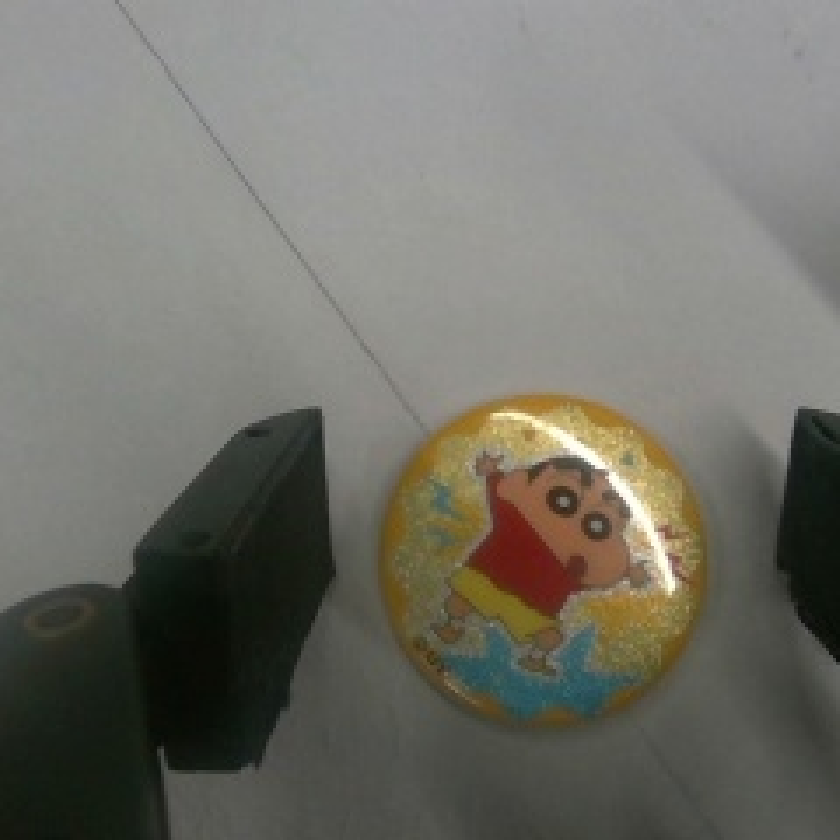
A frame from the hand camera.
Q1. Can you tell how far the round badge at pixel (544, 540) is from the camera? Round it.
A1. I'd estimate 4 inches.

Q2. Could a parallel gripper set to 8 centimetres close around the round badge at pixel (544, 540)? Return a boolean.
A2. True

